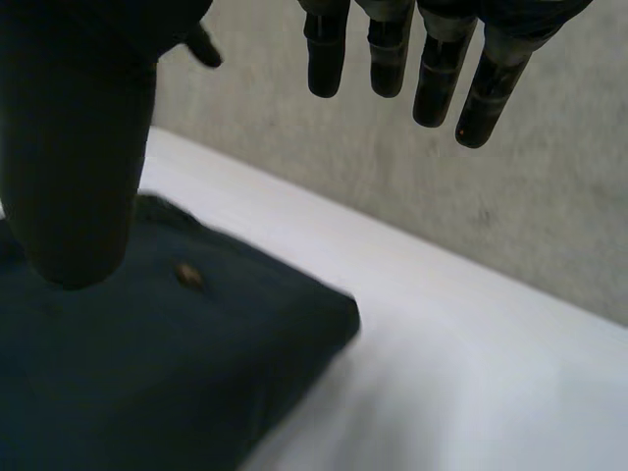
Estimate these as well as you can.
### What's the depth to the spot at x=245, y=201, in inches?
23.1 in.

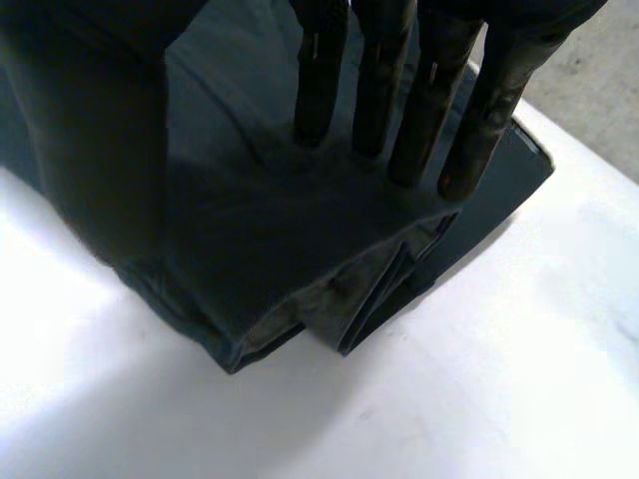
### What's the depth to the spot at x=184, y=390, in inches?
5.4 in.

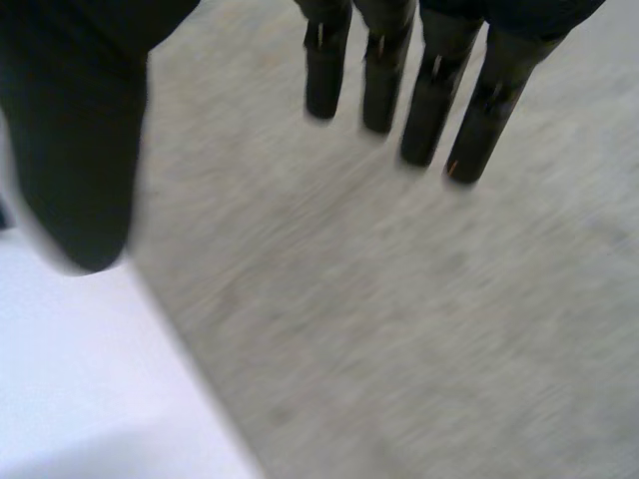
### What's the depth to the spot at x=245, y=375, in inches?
22.6 in.

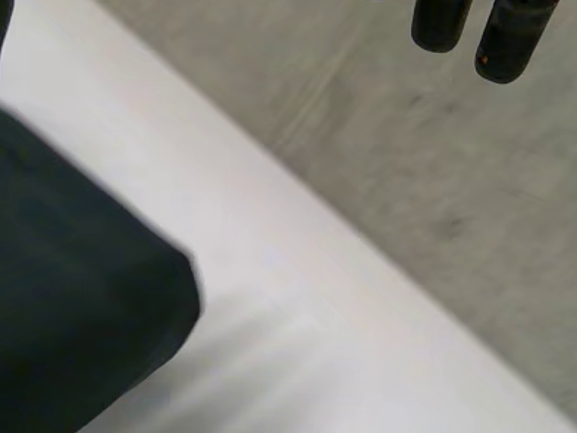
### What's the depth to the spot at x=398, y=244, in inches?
25.1 in.

